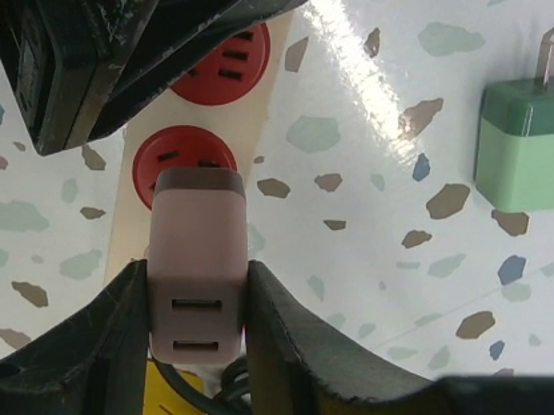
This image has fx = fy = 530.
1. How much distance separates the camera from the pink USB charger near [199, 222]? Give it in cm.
Roughly 13.5 cm
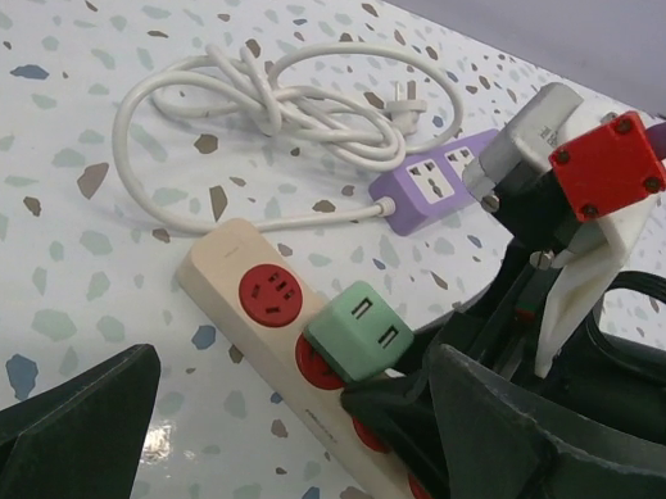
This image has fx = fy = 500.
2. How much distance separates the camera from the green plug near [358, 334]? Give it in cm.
Roughly 23.5 cm
